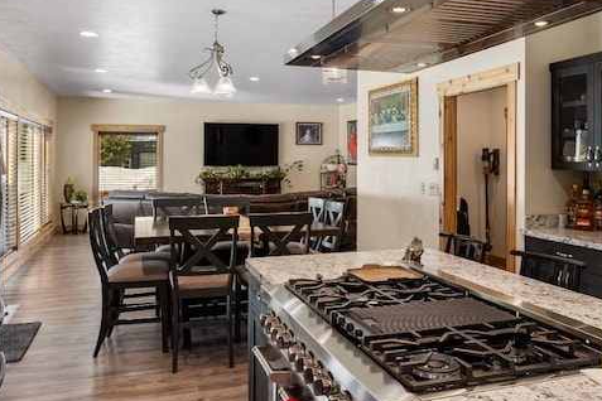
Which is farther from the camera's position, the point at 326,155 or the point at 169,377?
the point at 326,155

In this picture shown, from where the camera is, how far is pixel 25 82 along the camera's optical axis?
25.7 feet

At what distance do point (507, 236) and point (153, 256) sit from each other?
2.75 metres

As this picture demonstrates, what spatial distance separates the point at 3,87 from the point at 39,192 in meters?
3.15

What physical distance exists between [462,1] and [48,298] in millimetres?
5088

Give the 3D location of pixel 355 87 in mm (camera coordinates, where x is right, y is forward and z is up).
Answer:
(867, 8995, 1793)

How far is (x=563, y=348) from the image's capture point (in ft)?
4.16

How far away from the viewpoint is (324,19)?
4.94 metres

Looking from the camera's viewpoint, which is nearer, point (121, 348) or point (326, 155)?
point (121, 348)

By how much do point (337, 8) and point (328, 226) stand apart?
1.76 metres

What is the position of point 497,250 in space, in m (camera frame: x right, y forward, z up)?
(2.15, 6.05, -0.54)

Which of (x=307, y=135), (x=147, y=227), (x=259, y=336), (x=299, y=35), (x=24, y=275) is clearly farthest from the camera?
(x=307, y=135)

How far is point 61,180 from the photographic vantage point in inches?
426

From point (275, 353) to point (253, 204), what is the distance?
4.71 m

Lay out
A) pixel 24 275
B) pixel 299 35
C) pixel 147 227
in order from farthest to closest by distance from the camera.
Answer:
pixel 24 275 > pixel 299 35 > pixel 147 227

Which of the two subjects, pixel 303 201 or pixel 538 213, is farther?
pixel 303 201

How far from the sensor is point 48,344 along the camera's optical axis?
4.07 m

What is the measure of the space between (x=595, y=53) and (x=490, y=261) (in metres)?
2.67

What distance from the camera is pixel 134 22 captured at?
16.7 ft

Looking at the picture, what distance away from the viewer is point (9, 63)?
6.85 m

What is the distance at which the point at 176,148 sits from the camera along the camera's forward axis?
37.2 ft

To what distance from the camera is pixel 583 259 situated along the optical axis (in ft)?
11.1

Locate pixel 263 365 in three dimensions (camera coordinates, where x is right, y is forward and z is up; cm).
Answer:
(-12, 185, -54)
